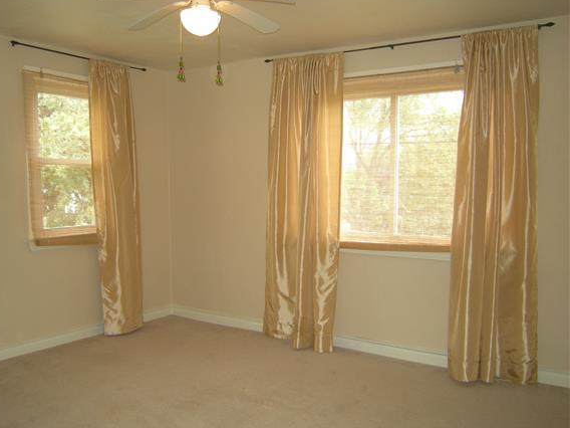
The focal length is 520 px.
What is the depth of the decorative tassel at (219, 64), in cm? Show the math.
Endpoints: (219, 25), (219, 86)
Physical span ≈ 28.3 cm
Span in the image = 86 - 25 = 61 px
Distance from the camera = focal length · physical span / span in the image = 520 · 28.3 / 61 = 241.2 cm
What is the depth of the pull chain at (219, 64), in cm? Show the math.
Endpoints: (219, 24), (219, 86)
Physical span ≈ 29.0 cm
Span in the image = 86 - 24 = 62 px
Distance from the camera = focal length · physical span / span in the image = 520 · 29.0 / 62 = 243.2 cm
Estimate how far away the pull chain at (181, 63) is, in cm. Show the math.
Endpoints: (179, 22), (182, 82)
Physical span ≈ 28.1 cm
Span in the image = √((182 - 179)² + (82 - 22)²) = 60 px
Distance from the camera = focal length · physical span / span in the image = 520 · 28.1 / 60 = 243.5 cm
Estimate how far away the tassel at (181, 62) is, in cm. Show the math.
Endpoints: (179, 22), (182, 82)
Physical span ≈ 27.7 cm
Span in the image = √((182 - 179)² + (82 - 22)²) = 60 px
Distance from the camera = focal length · physical span / span in the image = 520 · 27.7 / 60 = 240.1 cm
